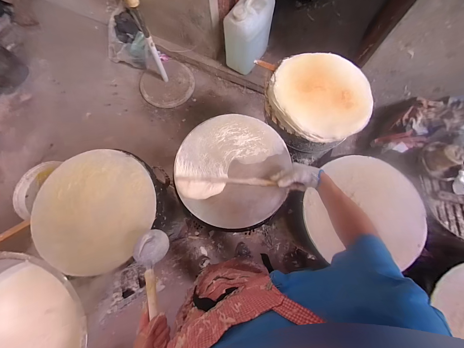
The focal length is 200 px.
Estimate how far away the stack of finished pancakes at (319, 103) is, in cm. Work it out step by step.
Edges: (266, 97), (372, 97)
True span ≈ 41.5 cm
Span in the image = 372 − 266 = 106 px
Depth = focal length × true span / span in the image = 200 × 41.5 / 106 = 78.3 cm
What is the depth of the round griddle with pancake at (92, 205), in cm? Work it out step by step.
Edges: (92, 150), (92, 276)
True span ≈ 39.9 cm
Span in the image = 276 − 150 = 126 px
Depth = focal length × true span / span in the image = 200 × 39.9 / 126 = 63.3 cm
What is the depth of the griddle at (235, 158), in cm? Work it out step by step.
Edges: (174, 163), (291, 163)
True span ≈ 39.0 cm
Span in the image = 291 − 174 = 117 px
Depth = focal length × true span / span in the image = 200 × 39.0 / 117 = 66.7 cm
